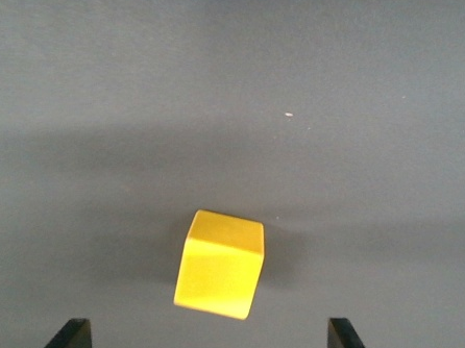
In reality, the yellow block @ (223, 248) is 4.6 cm wide.
